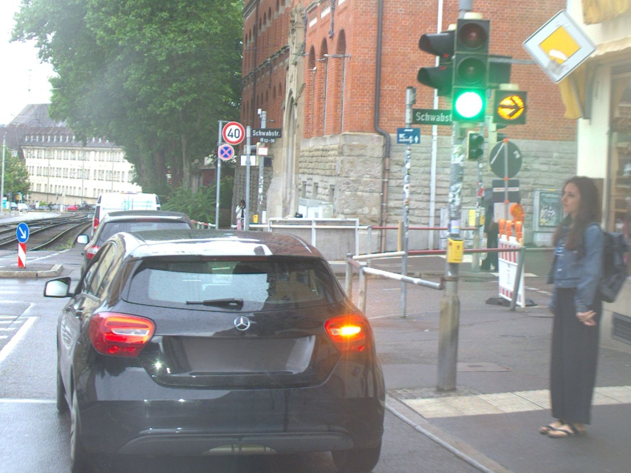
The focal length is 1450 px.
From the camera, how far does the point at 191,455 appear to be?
744 cm

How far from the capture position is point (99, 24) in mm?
64613

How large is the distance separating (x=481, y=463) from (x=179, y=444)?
2350mm

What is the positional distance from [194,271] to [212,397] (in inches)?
26.4

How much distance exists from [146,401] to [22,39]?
69.3 meters

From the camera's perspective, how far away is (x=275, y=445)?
7.53 metres

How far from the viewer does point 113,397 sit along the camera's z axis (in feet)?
24.4

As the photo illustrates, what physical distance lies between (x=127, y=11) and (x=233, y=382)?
5452cm

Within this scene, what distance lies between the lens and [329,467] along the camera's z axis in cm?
762

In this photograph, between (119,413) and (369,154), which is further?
(369,154)

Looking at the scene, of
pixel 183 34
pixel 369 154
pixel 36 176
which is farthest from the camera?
pixel 183 34

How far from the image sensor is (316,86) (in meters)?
48.0

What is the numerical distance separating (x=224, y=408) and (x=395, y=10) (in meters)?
31.1

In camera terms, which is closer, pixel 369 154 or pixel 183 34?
pixel 369 154

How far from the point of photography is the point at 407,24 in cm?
3781

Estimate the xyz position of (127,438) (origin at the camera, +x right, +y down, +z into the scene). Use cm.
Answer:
(-97, 104, 746)

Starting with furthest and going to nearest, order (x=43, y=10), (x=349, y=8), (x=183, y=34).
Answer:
(x=43, y=10) → (x=183, y=34) → (x=349, y=8)

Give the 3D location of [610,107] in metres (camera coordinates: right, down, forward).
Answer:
(3.19, -1.39, 15.76)

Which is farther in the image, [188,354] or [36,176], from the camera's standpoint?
[36,176]

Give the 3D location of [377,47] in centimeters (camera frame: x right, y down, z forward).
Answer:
(161, -488, 3776)

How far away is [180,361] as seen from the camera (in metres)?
7.48

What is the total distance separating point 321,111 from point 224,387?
133 ft

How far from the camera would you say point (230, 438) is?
7477 mm
